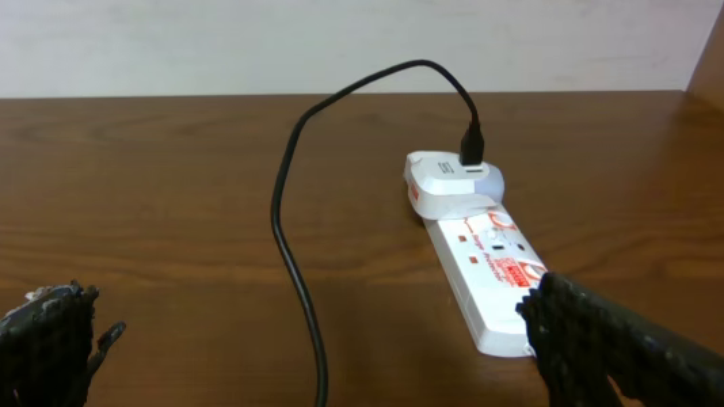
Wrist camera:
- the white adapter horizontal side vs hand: right
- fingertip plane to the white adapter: 17.7 cm
